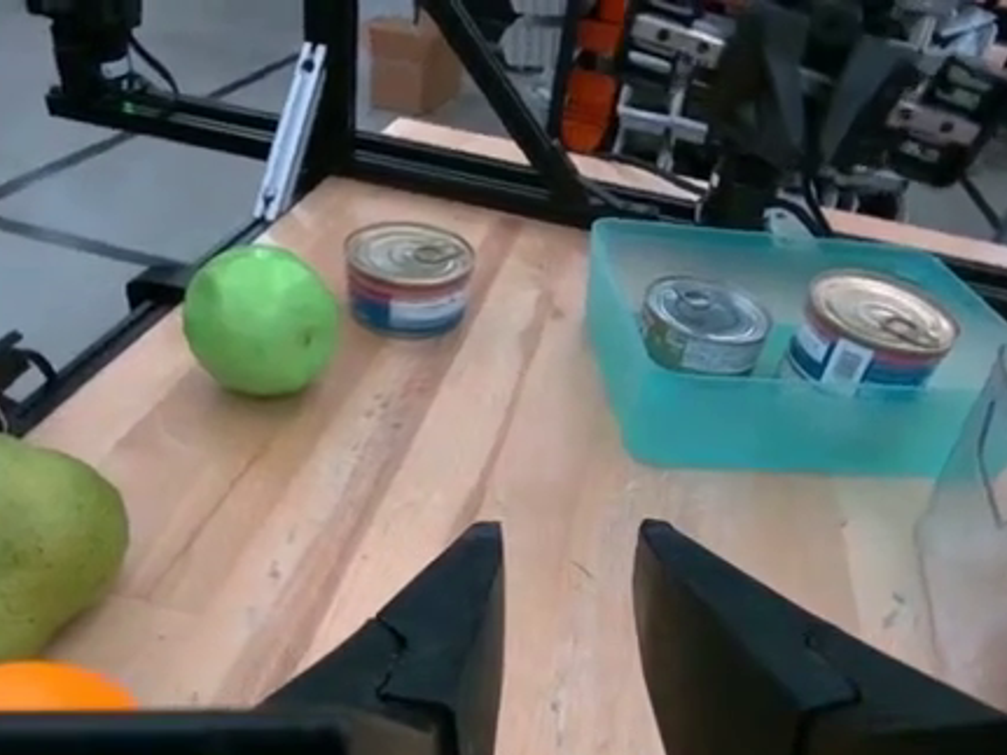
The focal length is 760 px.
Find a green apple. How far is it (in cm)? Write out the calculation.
Position in the image: (262, 316)
Endpoints: (206, 265), (316, 376)
Size in the image = √((316 - 206)² + (376 - 265)²) = 156 px
Real size ≈ 8.0 cm
Distance from the camera = focal length × real size / size in the image = 760 × 8.0 / 156 = 39.0 cm
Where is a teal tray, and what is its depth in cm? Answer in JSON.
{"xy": [760, 421], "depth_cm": 41.6}
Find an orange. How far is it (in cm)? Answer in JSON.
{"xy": [29, 686], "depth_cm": 20.0}
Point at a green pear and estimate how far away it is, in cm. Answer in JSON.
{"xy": [3, 515], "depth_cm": 26.1}
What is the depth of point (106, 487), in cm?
29.3
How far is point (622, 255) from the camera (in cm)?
53.8
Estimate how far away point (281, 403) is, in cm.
42.6
